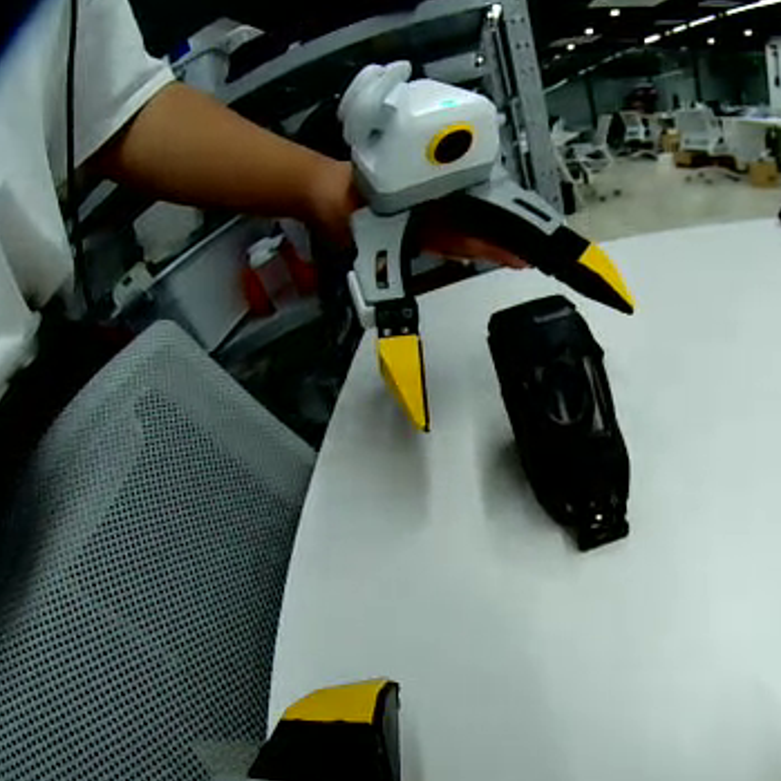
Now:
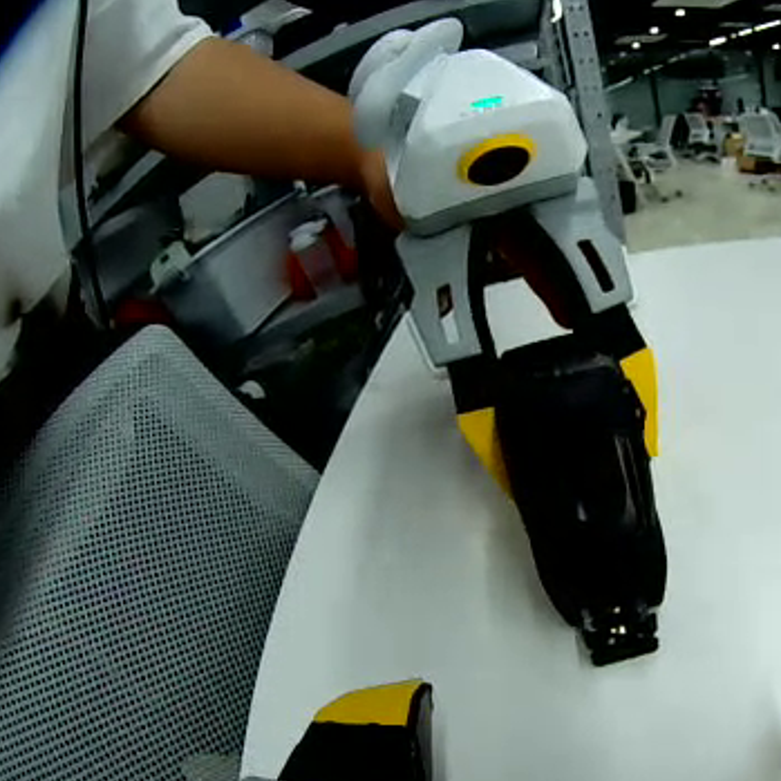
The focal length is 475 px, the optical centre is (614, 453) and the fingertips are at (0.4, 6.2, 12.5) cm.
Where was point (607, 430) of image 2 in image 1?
[577, 356]
